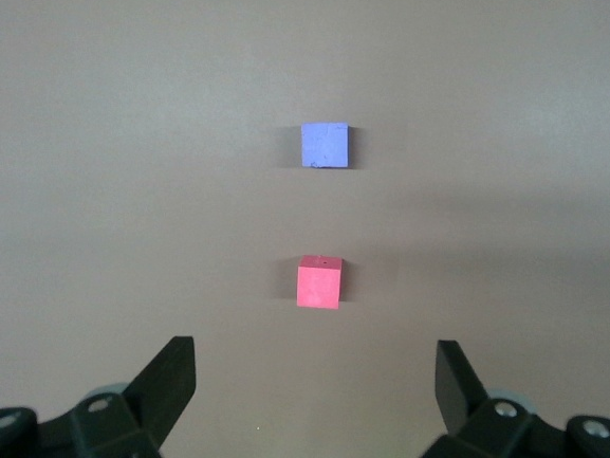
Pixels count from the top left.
The forward distance from the fingertips along the tool axis to the block at (x=318, y=289) is forty-one centimetres.
